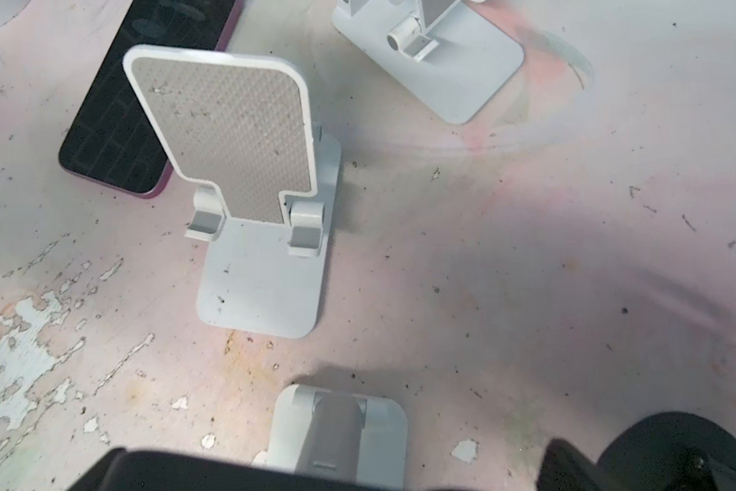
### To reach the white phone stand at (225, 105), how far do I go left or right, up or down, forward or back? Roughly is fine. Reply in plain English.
0.04 m to the left, 0.05 m up and 0.10 m forward in the gripper frame.

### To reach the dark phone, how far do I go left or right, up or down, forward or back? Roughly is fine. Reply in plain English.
0.09 m to the left, 0.08 m up and 0.26 m forward in the gripper frame.

